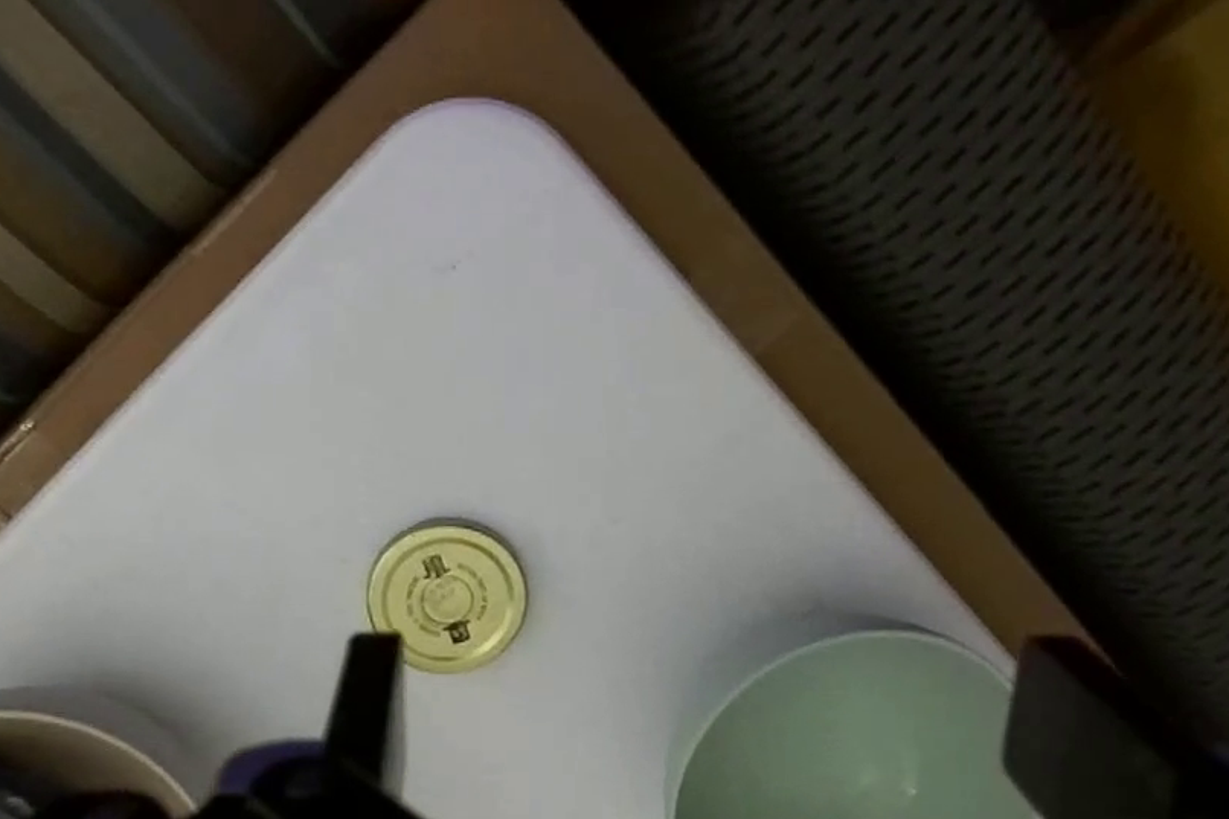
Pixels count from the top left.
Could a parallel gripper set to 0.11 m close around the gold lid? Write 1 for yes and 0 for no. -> 1
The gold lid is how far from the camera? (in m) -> It's 0.456 m away.
